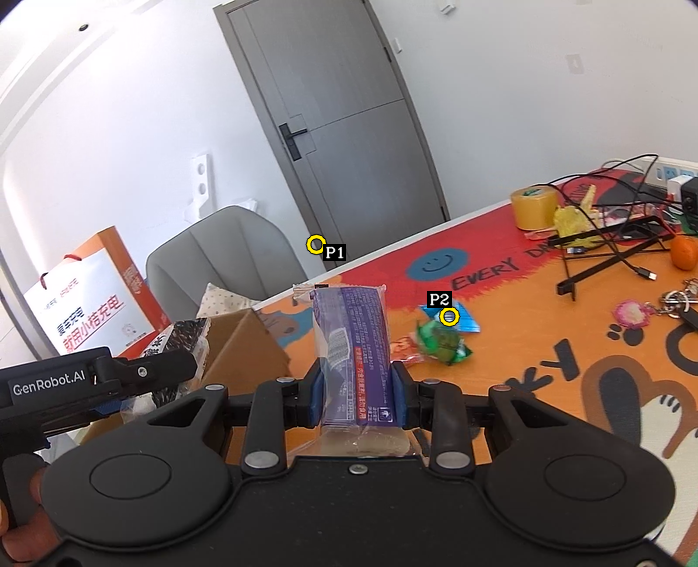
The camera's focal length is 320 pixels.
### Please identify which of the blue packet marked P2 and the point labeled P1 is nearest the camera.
the blue packet marked P2

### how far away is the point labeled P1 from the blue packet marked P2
175.3 centimetres

